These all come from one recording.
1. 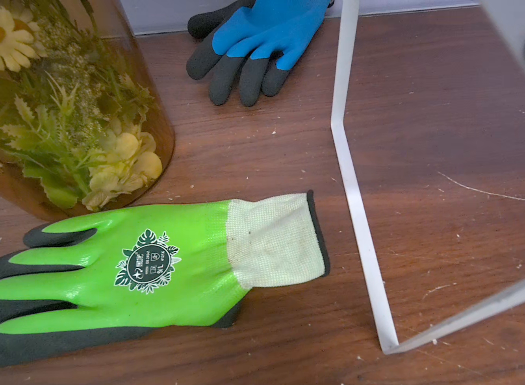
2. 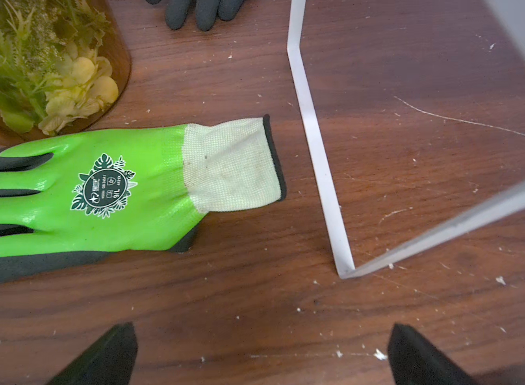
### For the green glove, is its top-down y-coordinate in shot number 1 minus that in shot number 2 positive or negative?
positive

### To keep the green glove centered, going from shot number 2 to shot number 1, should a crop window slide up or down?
down

